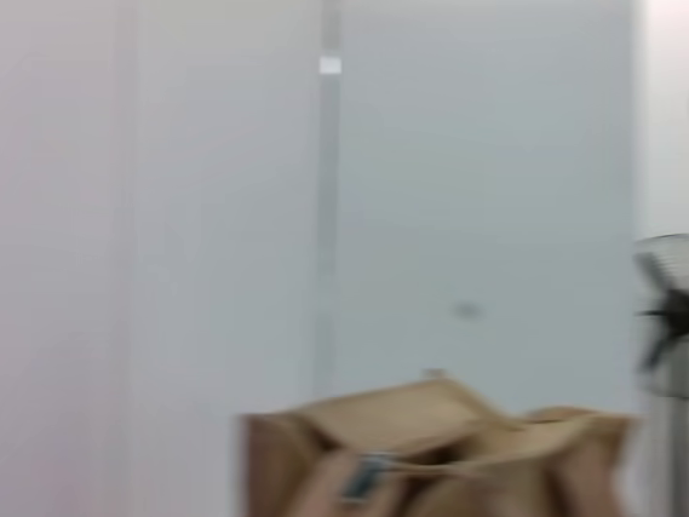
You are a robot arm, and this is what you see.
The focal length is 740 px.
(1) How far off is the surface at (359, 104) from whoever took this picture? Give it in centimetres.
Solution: 102.5cm
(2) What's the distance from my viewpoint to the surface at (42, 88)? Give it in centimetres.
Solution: 60.2cm
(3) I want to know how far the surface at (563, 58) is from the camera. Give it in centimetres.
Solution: 92.7cm
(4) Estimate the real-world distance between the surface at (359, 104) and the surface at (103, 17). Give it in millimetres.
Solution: 430mm
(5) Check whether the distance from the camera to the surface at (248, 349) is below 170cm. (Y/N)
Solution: Y
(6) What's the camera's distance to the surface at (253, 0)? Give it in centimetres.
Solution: 91.5cm
